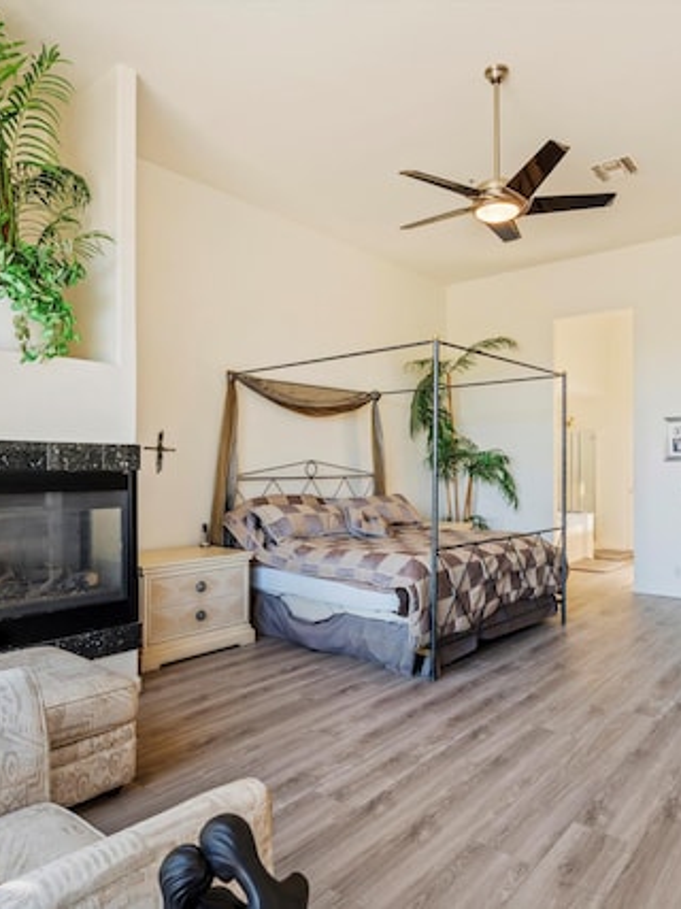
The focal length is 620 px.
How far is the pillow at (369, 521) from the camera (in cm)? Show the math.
Edges: (346, 523), (387, 523)
Actual span ≈ 34.0 cm
Span in the image = 387 - 346 = 41 px
Distance from the camera = focal length * actual span / span in the image = 620 * 34.0 / 41 = 514.1 cm
